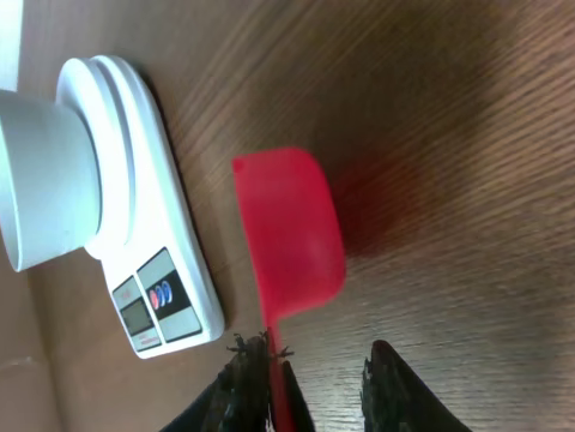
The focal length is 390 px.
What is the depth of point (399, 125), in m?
0.131
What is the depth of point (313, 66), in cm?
15.6
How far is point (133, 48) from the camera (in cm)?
28.3
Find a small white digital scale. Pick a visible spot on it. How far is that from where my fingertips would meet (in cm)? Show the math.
Where the fingertips would meet: at (320, 358), depth ≈ 9.5 cm
Small white digital scale: at (141, 244), depth ≈ 26.0 cm
Ahead = object depth − fingertip depth = 26.0 − 9.5 = 16.5 cm
Right of the fingertips ≈ -12.0 cm
Down from the fingertips ≈ -1.5 cm
Straight-line distance = √(ahead² + right² + down²) = √(16.5² + (-12.0)² + (-1.5)²) = 20.5 cm
